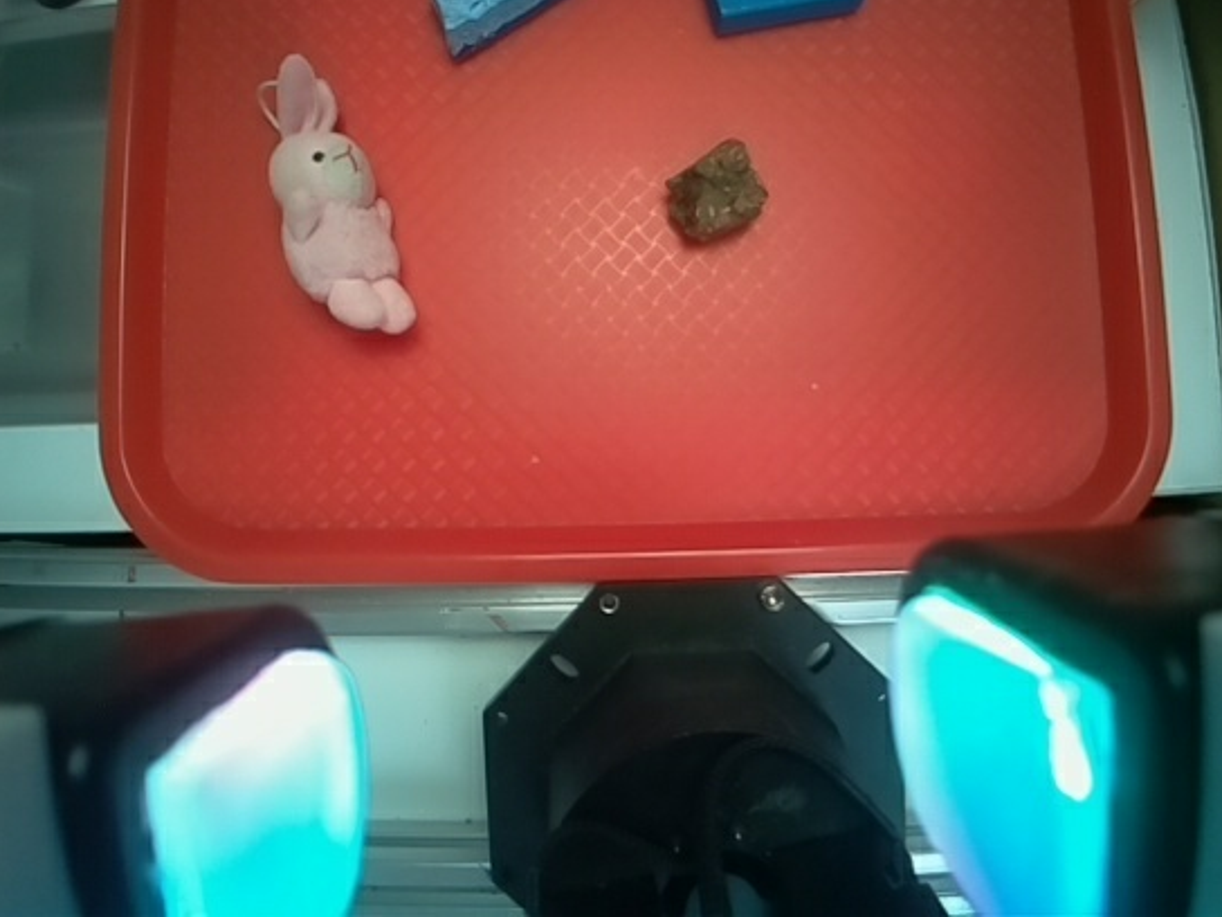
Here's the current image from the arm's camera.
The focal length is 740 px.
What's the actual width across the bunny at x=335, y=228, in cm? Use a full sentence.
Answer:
The bunny at x=335, y=228 is approximately 3.6cm in width.
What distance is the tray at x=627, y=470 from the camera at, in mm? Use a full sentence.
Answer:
The tray at x=627, y=470 appears at a camera distance of 285mm.
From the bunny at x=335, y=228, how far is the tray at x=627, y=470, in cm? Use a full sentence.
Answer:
From the bunny at x=335, y=228 to the tray at x=627, y=470 it is 14.0cm.
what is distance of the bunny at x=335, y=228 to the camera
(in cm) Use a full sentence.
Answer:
From where the picture was taken, the bunny at x=335, y=228 is about 26.5cm away.
